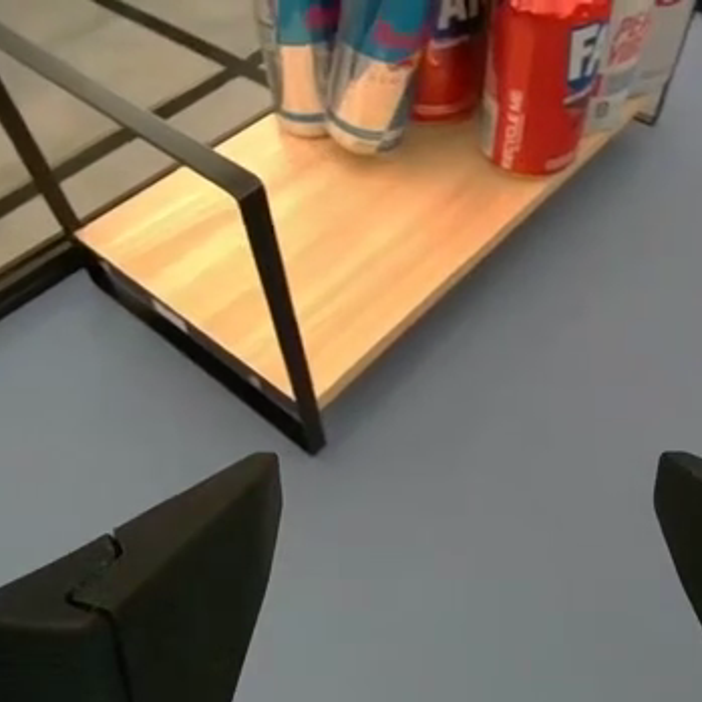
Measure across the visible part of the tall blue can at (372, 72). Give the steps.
Physical size: about 4.9 cm
Opposite edges: (333, 65), (412, 79)
Size in pixels = sqrt((412 - 333)^2 + (79 - 65)^2) = 80 px
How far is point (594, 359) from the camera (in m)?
0.38
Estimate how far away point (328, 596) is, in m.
0.30
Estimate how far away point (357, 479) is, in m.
0.34
